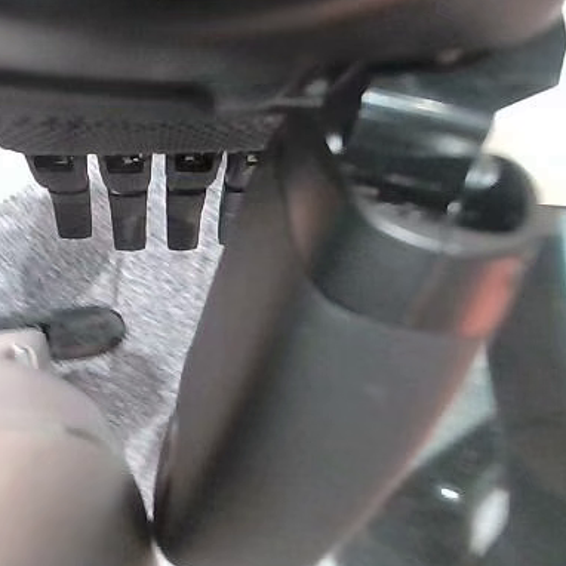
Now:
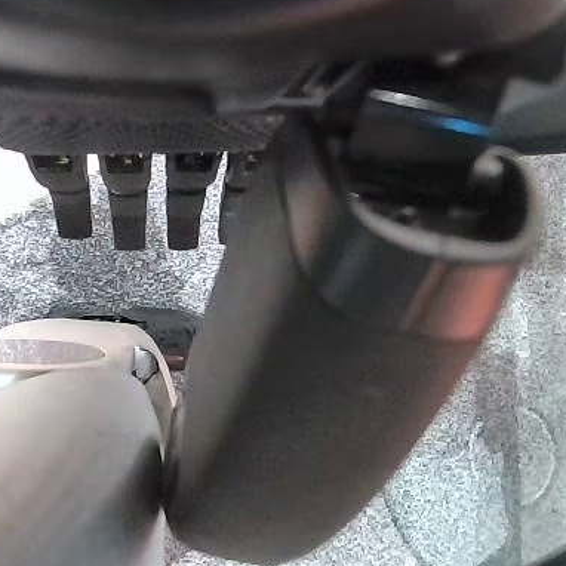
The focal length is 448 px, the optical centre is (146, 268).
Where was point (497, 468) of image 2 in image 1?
hidden
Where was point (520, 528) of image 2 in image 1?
hidden
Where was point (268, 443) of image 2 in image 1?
on the gripper
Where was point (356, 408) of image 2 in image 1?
on the gripper
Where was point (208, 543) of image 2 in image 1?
on the gripper
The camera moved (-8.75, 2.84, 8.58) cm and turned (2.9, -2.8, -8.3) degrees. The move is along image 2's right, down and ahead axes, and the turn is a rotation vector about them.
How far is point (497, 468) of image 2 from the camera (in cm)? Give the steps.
In image 1: hidden, so can't triangulate
Depth by eye ≈ 52.7 cm
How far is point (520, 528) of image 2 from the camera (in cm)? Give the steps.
In image 1: hidden, so can't triangulate
Depth by eye ≈ 52.6 cm
